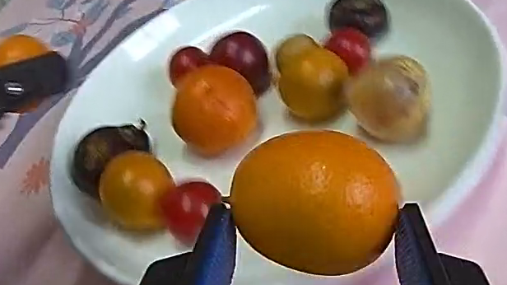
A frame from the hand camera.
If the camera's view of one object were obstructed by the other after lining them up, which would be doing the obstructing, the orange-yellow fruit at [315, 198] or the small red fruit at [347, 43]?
the orange-yellow fruit
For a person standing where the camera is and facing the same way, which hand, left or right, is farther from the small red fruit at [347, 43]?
left
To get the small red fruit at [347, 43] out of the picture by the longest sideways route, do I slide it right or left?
left
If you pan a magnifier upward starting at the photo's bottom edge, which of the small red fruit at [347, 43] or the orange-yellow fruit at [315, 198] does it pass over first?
the orange-yellow fruit
